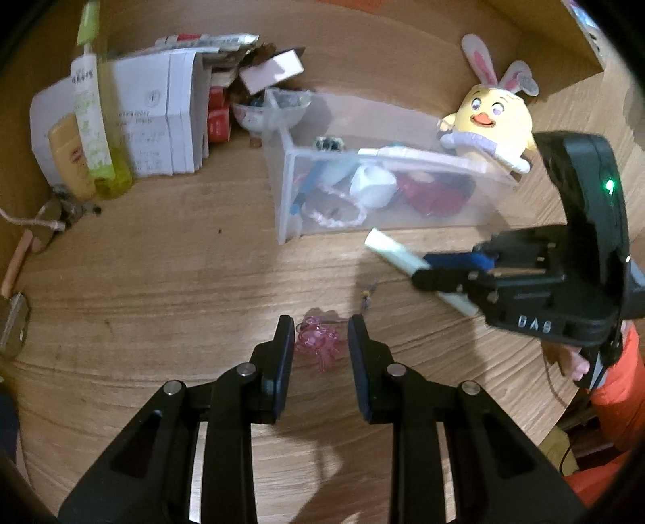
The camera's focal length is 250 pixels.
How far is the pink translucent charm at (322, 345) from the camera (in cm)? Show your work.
Real span ~ 2.8 cm
Endpoints: (298, 325), (336, 357)
Span in pixels = sqrt((336 - 298)**2 + (357 - 325)**2) = 50 px
Distance = focal length * real span / span in pixels = 250 * 2.8 / 50 = 14.0 cm
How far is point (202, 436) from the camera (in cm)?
9.0
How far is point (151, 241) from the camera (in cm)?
16.7
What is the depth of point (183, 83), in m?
0.15
